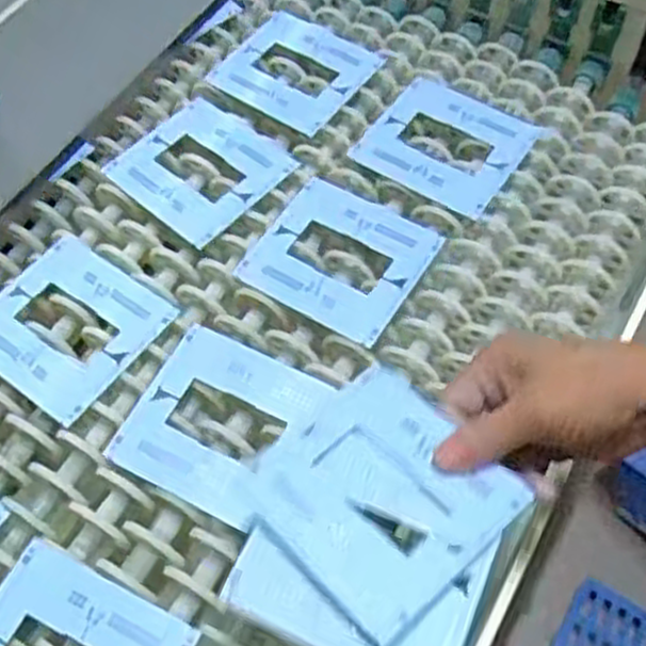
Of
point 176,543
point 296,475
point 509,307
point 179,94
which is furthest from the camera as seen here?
point 179,94

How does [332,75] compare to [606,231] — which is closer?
[606,231]

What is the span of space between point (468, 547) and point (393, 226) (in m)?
0.250

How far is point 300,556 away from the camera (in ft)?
1.283

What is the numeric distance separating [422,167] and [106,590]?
352mm

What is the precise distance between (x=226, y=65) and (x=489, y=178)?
23.5cm

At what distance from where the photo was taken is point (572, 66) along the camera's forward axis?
696mm

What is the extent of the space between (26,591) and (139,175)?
0.293 m

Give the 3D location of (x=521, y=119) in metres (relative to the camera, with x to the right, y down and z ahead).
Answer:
(0.152, -0.155, 0.629)

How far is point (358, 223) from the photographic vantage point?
575 mm

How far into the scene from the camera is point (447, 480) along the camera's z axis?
1.342ft

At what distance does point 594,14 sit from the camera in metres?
0.650

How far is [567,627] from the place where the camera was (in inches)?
53.70

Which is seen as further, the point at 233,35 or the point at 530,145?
the point at 233,35

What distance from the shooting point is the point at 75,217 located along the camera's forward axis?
2.014ft

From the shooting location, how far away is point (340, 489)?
410mm

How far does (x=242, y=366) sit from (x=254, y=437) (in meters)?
0.045

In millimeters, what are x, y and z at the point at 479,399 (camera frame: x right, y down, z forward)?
(80, 39, 429)

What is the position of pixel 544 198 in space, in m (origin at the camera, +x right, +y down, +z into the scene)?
(0.161, -0.090, 0.600)

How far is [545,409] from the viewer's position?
396 millimetres

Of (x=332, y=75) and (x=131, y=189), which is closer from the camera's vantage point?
(x=131, y=189)

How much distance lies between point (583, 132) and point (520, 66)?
3.20 inches

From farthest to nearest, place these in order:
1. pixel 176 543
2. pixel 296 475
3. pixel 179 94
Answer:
pixel 179 94, pixel 176 543, pixel 296 475
